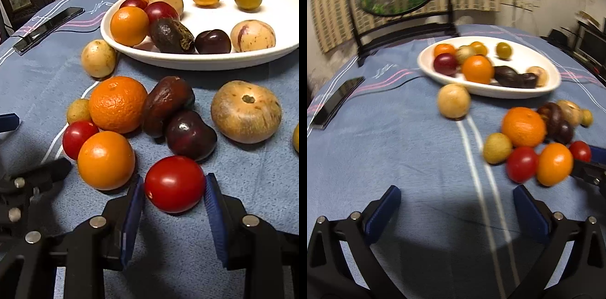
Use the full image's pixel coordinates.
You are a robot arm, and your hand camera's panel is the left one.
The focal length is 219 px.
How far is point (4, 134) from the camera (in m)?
0.188
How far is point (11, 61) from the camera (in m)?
0.310
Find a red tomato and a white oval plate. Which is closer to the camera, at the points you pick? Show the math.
Red tomato: at (174, 183), depth: about 10.3 cm
White oval plate: at (294, 42), depth: about 14.4 cm
Depths: 10.3 < 14.4
Closer to the camera: red tomato
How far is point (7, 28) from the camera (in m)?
1.491
